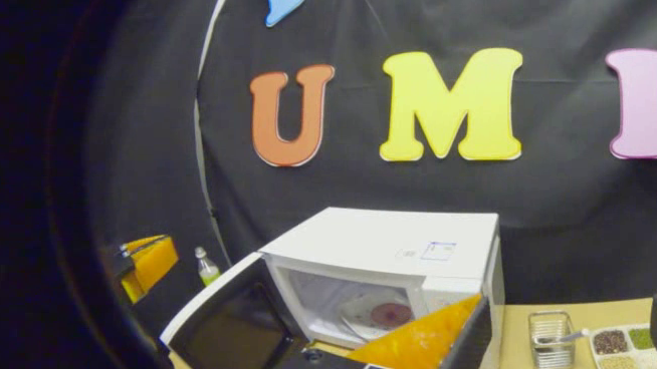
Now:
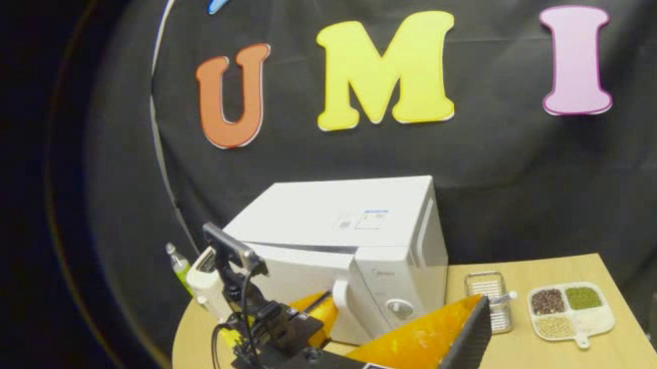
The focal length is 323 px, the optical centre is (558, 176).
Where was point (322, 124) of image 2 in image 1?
[385, 154]
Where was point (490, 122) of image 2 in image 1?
[557, 163]
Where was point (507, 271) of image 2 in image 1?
[572, 311]
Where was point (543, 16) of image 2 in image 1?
[610, 59]
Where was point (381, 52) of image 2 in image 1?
[449, 86]
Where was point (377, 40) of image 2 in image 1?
[445, 74]
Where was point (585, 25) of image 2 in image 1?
[650, 69]
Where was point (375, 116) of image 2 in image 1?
[440, 151]
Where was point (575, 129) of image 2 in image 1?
[640, 173]
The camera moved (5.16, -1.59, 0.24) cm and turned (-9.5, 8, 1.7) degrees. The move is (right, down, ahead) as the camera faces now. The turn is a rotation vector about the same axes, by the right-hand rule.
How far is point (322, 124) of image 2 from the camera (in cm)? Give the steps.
Match in image 1: (385, 154)
Lens distortion: too large to triangulate
Depth by eye ≈ 62.5 cm
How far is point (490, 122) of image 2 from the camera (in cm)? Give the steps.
Match in image 1: (557, 163)
Lens distortion: too large to triangulate
Depth by eye ≈ 73.9 cm
